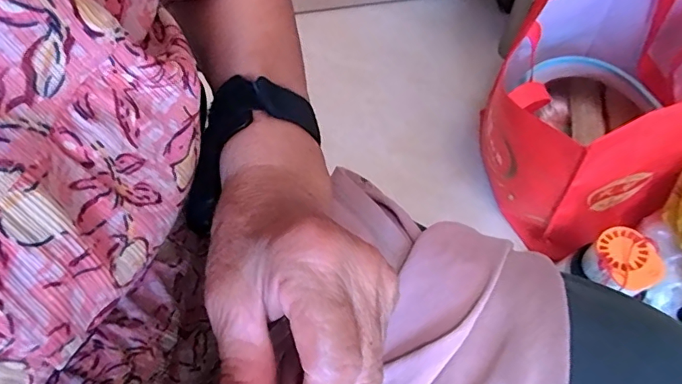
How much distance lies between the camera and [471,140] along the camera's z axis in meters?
0.873

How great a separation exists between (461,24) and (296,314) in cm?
101.4

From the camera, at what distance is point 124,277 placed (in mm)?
171

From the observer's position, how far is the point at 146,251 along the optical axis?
0.180 metres

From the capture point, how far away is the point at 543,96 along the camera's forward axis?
1.787ft

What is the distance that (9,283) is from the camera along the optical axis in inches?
5.38

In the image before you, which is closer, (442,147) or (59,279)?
(59,279)

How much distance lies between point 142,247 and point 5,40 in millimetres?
79

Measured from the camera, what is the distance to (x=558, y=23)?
78.9cm

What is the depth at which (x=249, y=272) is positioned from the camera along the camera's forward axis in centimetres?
18.6

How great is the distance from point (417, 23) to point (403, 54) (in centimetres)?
12.1

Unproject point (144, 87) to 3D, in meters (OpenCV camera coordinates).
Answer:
(-0.071, -0.038, 0.176)

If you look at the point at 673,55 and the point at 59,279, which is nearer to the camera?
the point at 59,279

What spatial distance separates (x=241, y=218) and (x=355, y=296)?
59 millimetres

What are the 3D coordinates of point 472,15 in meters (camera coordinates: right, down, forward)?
(0.282, -0.377, 1.066)

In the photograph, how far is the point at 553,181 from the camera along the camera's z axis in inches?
22.21

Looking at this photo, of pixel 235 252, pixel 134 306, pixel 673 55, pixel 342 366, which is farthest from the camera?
pixel 673 55

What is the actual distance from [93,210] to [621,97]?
0.743m

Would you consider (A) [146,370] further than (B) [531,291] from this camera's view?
No

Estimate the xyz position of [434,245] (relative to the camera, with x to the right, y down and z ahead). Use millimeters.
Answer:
(53, 30, 278)

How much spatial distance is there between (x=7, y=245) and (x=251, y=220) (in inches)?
3.38

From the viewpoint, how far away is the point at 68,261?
0.149 meters

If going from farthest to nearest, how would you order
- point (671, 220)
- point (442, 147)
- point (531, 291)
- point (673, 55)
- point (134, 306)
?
point (442, 147) > point (673, 55) > point (671, 220) > point (531, 291) > point (134, 306)
